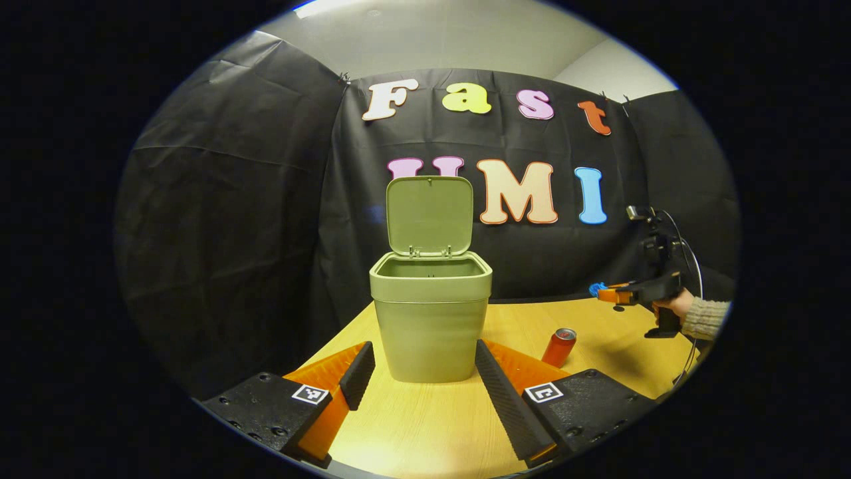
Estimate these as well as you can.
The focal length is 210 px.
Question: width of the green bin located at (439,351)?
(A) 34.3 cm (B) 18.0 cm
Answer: (B)

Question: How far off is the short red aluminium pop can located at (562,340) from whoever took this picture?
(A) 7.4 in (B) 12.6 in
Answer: (B)

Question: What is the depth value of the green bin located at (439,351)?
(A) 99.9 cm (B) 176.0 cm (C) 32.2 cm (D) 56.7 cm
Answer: (C)

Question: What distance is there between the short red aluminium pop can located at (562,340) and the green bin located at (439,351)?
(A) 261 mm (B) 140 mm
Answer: (A)

